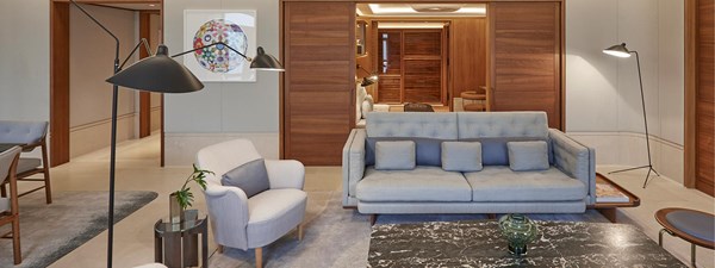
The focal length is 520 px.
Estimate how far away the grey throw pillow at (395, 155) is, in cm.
469.9
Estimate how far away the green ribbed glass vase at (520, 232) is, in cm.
263.7
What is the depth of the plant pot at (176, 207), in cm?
317.2
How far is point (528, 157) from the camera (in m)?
4.66
